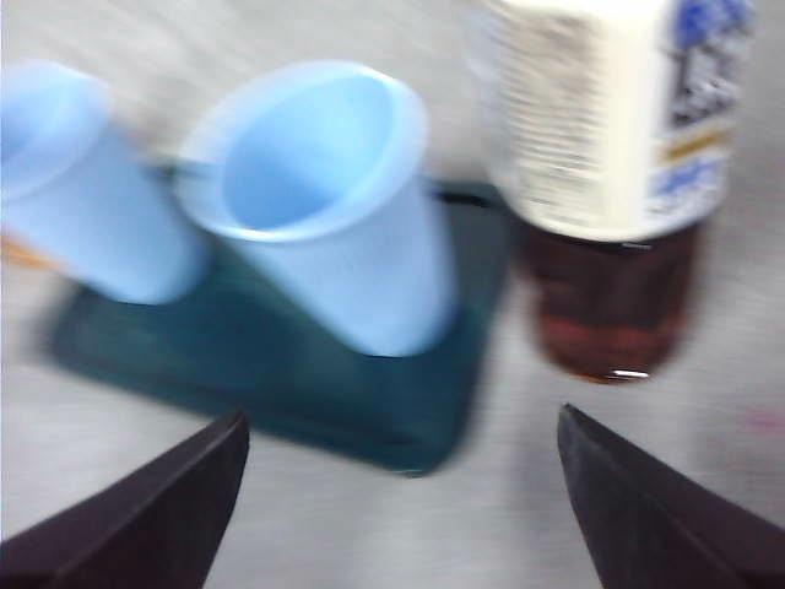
Prompt: If the blue cup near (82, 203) and the bottle near (608, 97) were towed in a line straight toward the camera, would the bottle near (608, 97) be in front?
Options: no | yes
Response: yes

Prompt: If a pointer landed on the blue cup when it was meant for the bottle near (608, 97), which direction would correct it, right or left?
Options: left | right
Response: right

Prompt: If the gripper traveled in a straight line from the camera to each object, which trip would be shorter, the bottle near (608, 97) or the blue cup?
Options: the bottle | the blue cup
Response: the bottle

Prompt: For a person facing the camera, which one is on their right, the bottle near (608, 97) or the blue cup?
Options: the blue cup | the bottle
Response: the blue cup

